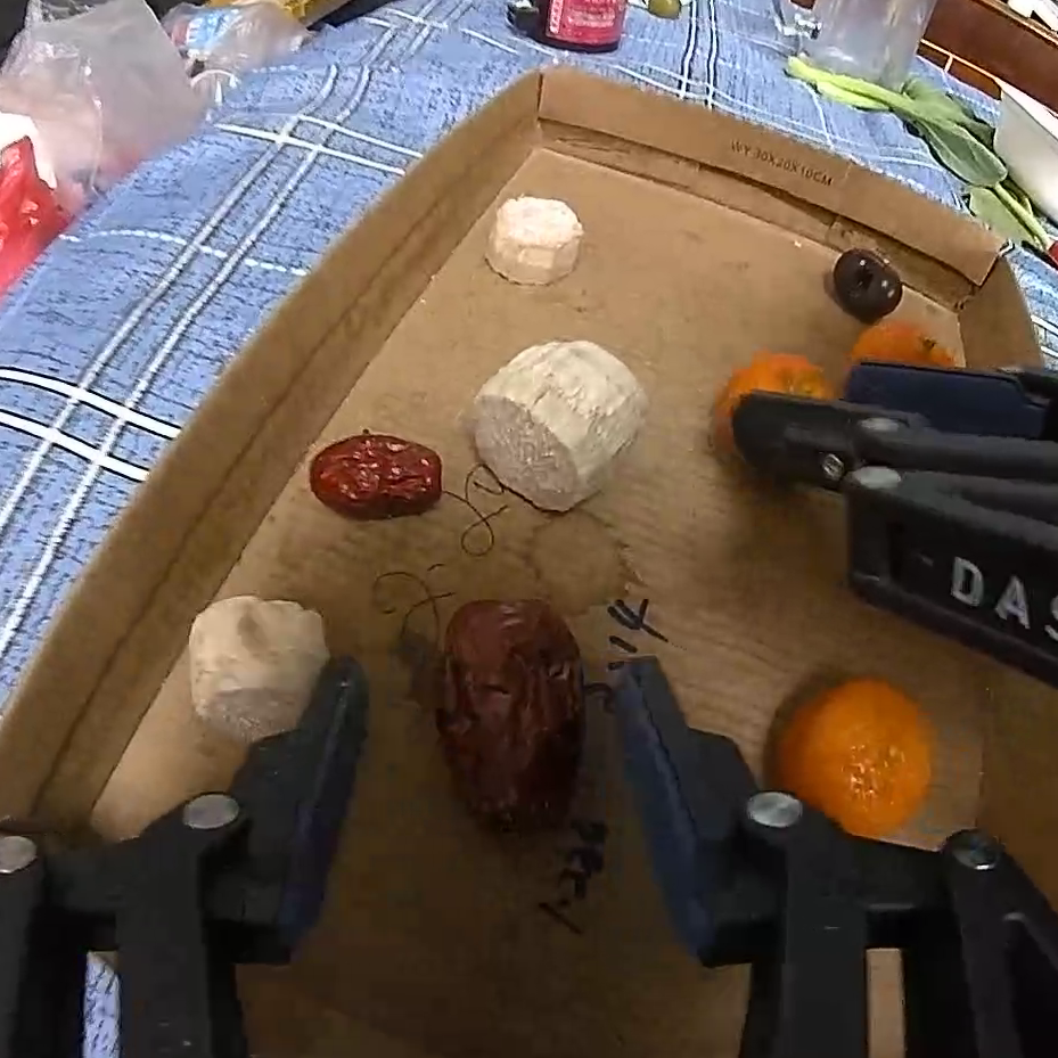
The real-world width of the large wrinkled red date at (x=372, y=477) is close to 1.9 cm.
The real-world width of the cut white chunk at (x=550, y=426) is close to 3.2 cm.
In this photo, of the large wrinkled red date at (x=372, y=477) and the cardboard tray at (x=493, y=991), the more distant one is the large wrinkled red date.
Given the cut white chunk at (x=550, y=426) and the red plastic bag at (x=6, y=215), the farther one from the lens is the red plastic bag.
